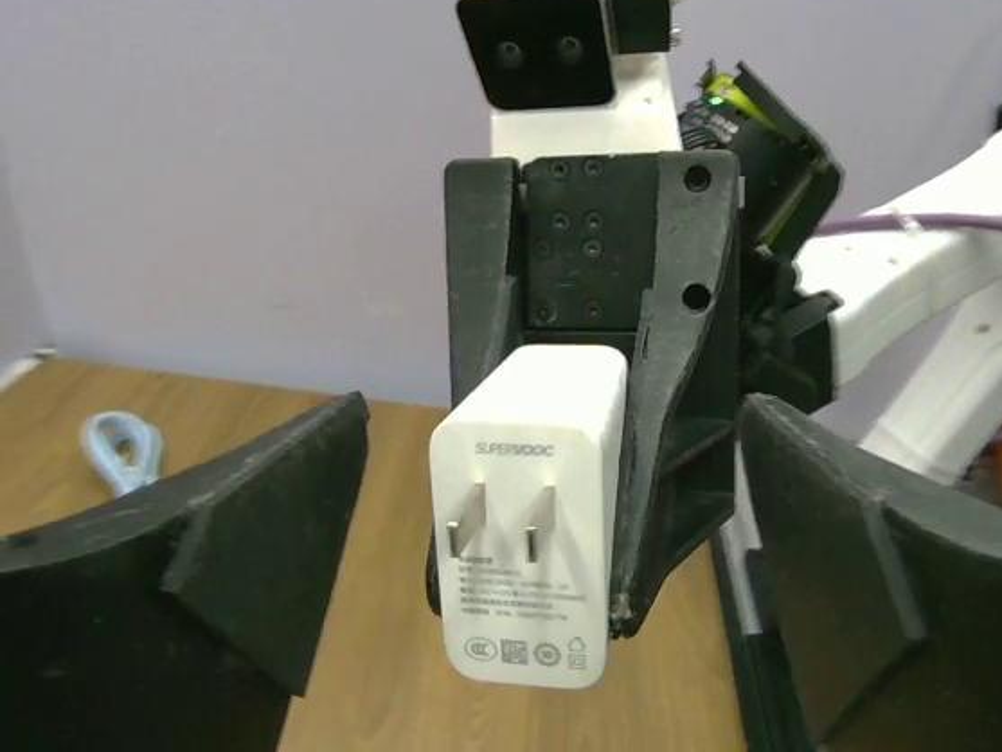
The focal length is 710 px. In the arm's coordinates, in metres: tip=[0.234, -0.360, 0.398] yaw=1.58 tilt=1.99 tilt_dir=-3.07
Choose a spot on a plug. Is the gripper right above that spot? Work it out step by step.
Plug: pixel (531, 519)
Going straight down, the gripper lands at: (553, 406)
Error right in the picture ≈ -0.002 m
Error up in the picture ≈ -0.026 m
Picture right, in the arm's axes = (cos(yaw), sin(yaw)) = (cos(1.58), sin(1.58)) = (-0.009, 1.000)
Picture up, in the arm's axes = (-sin(yaw), cos(yaw)) = (-1.000, -0.009)
Move = error right × picture right + error up × picture up = -0.002 × (-0.009, 1.000) + (-0.026) × (-1.000, -0.009) = (0.026, -0.002) m
New position = tip + move = (0.234, -0.360) + (0.026, -0.002) = (0.260, -0.362) m
Distance to move = √(0.026² + (-0.002)²) = 0.026 m
Lined up (within 0.02 m)? 0.026 ≥ 0.02, so no
